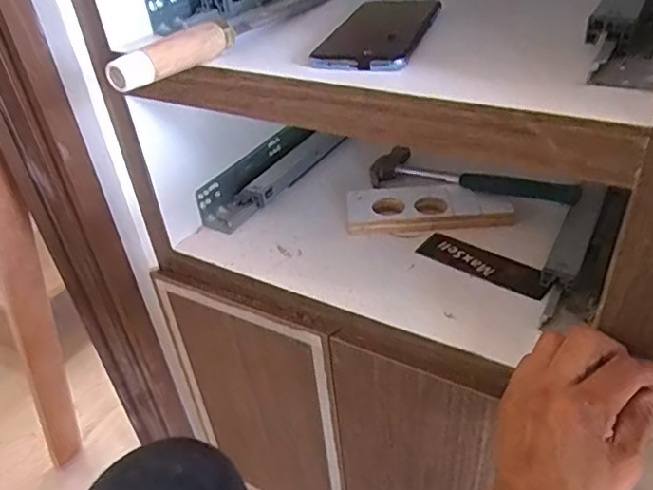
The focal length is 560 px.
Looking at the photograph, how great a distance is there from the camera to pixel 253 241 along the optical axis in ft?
2.011

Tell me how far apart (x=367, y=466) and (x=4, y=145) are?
1.734 feet

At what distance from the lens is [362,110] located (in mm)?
386

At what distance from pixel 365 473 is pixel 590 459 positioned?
1.120 feet

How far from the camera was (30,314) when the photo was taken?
0.746 meters

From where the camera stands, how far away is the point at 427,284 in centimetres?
53.1

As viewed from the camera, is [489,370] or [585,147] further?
[489,370]

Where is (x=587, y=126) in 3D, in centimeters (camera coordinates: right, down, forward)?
(14.7, -6.7, 31.5)

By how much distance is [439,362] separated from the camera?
1.585 feet

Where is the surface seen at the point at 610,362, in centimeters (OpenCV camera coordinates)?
(18.1, 7.5, 35.4)

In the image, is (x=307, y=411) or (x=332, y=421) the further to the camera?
(x=307, y=411)

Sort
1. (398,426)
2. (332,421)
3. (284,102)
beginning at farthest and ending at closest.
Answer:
(332,421), (398,426), (284,102)

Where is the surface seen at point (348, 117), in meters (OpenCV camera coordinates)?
(0.016, -0.090, 0.394)

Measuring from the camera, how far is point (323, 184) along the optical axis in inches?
27.11

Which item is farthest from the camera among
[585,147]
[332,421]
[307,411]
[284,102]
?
[307,411]

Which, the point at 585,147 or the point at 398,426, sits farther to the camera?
the point at 398,426

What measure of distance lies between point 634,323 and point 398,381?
0.204 meters

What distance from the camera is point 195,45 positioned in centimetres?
40.6

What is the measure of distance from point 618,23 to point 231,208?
1.455ft

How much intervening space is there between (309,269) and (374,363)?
0.117 m

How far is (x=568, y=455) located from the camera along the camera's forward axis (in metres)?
0.336

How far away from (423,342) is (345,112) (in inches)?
8.39

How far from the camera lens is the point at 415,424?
526 millimetres
